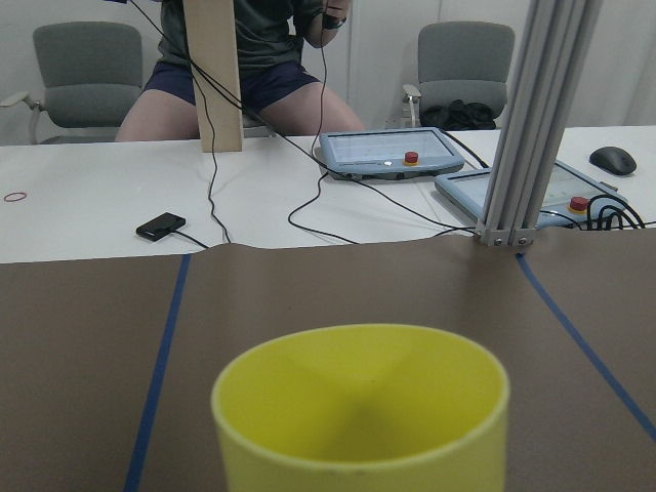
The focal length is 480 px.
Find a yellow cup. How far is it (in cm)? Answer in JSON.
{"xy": [354, 407], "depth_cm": 16.0}
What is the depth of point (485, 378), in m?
0.134
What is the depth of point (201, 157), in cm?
101.9
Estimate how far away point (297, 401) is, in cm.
15.3
